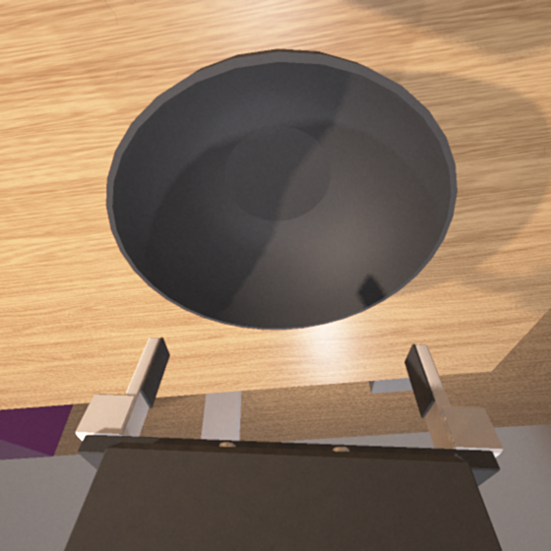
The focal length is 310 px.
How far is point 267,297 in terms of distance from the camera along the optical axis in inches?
10.23

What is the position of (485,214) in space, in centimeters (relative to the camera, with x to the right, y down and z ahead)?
(17.4, -5.0, 26.0)

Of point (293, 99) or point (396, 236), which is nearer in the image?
point (293, 99)

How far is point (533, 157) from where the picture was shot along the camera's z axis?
0.730ft

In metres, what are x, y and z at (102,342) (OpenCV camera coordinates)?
(-0.220, 0.086, 0.400)

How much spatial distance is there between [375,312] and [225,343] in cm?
19.3

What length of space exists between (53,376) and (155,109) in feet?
1.635

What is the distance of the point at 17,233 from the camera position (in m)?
0.261

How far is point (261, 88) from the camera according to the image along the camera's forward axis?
0.166 m

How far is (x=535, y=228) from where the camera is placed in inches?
10.76

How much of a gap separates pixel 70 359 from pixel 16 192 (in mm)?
282

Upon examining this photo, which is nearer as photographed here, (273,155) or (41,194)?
(273,155)

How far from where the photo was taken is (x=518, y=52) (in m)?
0.174

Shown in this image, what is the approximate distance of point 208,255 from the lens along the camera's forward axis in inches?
9.65

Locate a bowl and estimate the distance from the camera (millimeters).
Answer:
[281, 190], 232 millimeters

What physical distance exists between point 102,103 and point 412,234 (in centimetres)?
20.7

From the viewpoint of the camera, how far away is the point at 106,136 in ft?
0.663

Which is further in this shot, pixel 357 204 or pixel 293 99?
pixel 357 204
